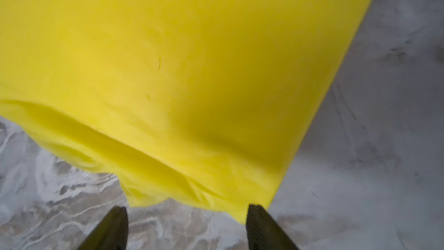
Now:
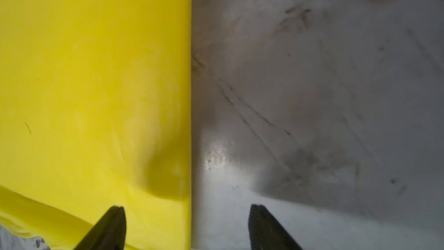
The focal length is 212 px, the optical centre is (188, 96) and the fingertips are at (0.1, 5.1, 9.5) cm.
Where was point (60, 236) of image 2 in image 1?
[145, 175]
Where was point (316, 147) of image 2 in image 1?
[378, 142]
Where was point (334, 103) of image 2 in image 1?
[399, 116]
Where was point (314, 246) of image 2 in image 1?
[352, 214]
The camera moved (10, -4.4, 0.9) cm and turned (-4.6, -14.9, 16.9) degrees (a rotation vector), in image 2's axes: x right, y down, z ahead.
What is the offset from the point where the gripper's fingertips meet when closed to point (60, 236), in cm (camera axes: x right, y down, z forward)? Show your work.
In image 1: (145, 175)
Lens distortion: small
With the camera's turn undone = (145, 175) rotated by (4.6, 14.9, -16.9) degrees = (222, 157)
Parallax in x = 222 - 60 = 162 px
Pixels from centre = 222 - 188 = 34 px
Depth = (focal length * move right - pixels from centre * move ahead) / parallax = (212 * 10 - 34 * 0.9) / 162 = (2120 - 30.6) / 162 = 2089.4 / 162 = 12.9 cm
Right of the camera ≈ -7.9 cm
Down from the camera ≈ 8.0 cm
From the fingertips = (right, down, depth) - fingertips = (-7.9, 8.0, 12.9) - (0.1, 5.1, 9.5) = (-8.0, 2.9, 3.4) cm
Between the fingers? no
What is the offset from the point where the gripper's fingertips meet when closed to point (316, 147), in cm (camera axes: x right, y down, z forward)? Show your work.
In image 1: (378, 142)
Lens distortion: small
With the camera's turn undone = (378, 142) rotated by (4.6, 14.9, -16.9) degrees = (515, 51)
Parallax in x = 515 - 316 = 199 px
Pixels from centre = 515 - 188 = 327 px
Depth = (focal length * move right - pixels from centre * move ahead) / parallax = (212 * 10 - 327 * 0.9) / 199 = (2120 - 294.3) / 199 = 1825.7 / 199 = 9.2 cm
Right of the camera = (x - centre x) * depth / focal length = (316 - 188) * 9.2 / 212 = 5.6 cm
Down from the camera = (y - centre y) * depth / focal length = (147 - 96) * 9.2 / 212 = 2.2 cm
From the fingertips = (right, down, depth) - fingertips = (5.6, 2.2, 9.2) - (0.1, 5.1, 9.5) = (5.5, -2.9, -0.3) cm
Between the fingers? no
